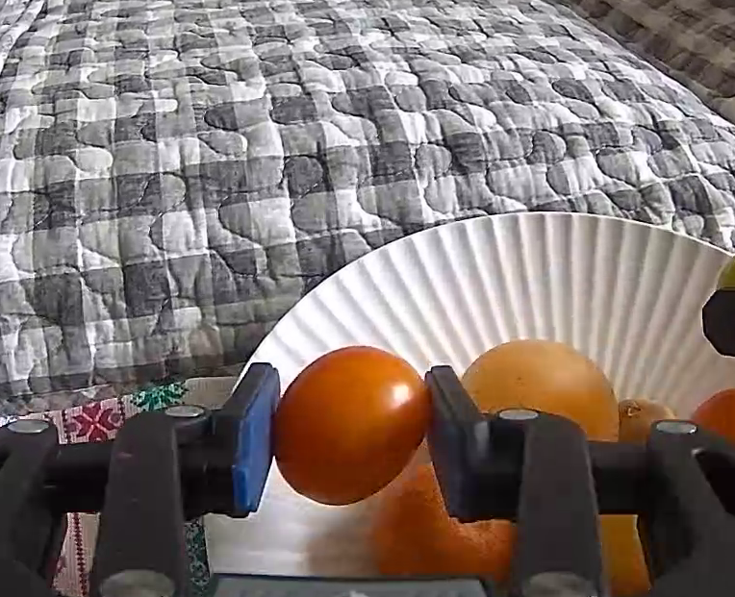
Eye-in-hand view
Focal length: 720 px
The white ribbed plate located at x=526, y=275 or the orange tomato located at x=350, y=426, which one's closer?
orange tomato
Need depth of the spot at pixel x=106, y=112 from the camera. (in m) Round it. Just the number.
0.26
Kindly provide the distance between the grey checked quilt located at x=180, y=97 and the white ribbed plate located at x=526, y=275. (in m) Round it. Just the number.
0.15
